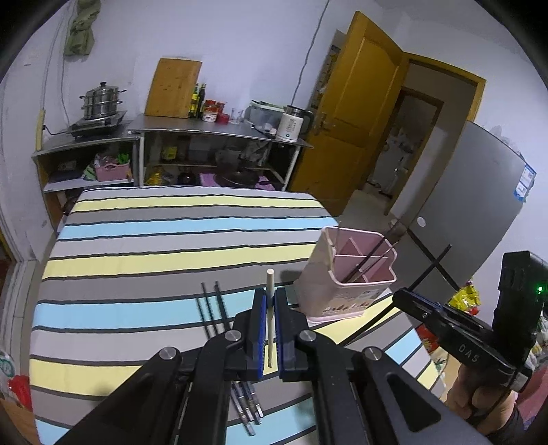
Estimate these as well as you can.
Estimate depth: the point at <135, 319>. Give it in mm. 253
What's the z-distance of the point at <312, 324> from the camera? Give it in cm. 34.5
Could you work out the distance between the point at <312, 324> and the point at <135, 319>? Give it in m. 0.294
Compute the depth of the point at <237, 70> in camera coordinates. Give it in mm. 1162
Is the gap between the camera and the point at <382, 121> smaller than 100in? yes
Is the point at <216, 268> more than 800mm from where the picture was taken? no
